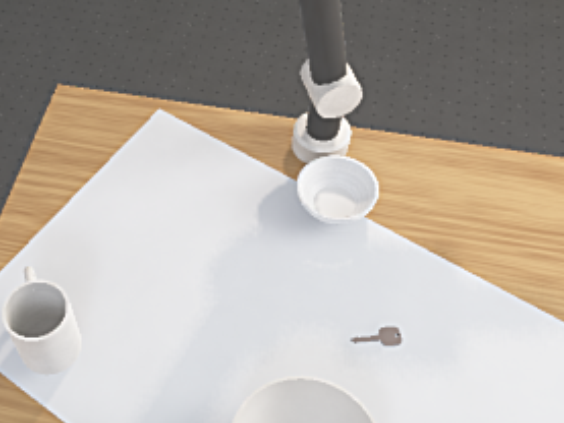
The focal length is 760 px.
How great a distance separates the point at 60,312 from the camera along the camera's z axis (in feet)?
2.62

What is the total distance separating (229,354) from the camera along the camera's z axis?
2.667 ft

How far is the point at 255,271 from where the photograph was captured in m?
0.87

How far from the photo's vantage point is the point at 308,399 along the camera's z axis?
768 millimetres

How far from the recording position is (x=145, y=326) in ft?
2.70

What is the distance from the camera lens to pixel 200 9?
204.8 cm

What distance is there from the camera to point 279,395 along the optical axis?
29.99 inches
